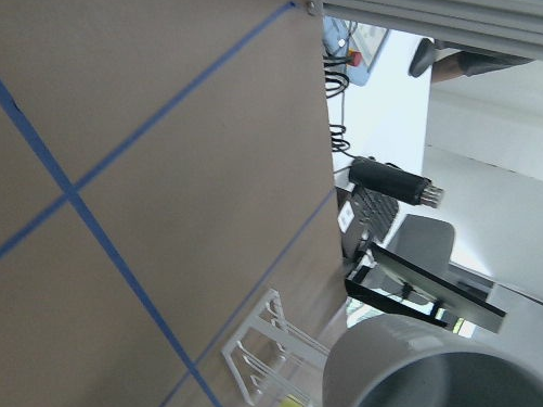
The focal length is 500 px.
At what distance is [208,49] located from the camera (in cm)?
50.0

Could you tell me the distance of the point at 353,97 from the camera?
0.993 meters

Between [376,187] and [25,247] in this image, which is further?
[376,187]

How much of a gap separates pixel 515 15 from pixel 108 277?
1.545ft

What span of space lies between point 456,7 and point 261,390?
0.655 metres

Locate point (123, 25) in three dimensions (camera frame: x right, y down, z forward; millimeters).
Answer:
(-121, -146, 414)

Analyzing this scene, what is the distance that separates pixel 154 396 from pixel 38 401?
0.171 metres

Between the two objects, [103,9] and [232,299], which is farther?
[232,299]

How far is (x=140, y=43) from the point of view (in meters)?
0.433

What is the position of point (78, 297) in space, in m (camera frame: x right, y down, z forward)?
(-0.176, 0.086, 0.473)

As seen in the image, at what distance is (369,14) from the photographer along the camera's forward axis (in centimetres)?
57.9

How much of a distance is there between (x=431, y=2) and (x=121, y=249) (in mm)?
407

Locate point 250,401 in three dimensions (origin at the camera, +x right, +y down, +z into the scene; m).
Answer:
(-0.033, 0.324, 0.841)

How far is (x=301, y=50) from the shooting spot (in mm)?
626

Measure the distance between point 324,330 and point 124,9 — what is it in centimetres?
76.5

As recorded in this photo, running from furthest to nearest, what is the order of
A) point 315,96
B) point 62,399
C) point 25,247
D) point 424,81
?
point 424,81, point 315,96, point 62,399, point 25,247

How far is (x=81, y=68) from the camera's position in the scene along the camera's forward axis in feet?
1.307

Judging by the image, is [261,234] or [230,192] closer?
[230,192]

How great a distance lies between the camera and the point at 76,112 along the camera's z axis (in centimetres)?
40.7

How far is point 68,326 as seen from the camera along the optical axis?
47.5 centimetres

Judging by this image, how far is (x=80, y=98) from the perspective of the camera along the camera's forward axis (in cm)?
40.6

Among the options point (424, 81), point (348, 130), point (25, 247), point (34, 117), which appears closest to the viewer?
point (34, 117)

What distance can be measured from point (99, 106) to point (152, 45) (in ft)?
0.240
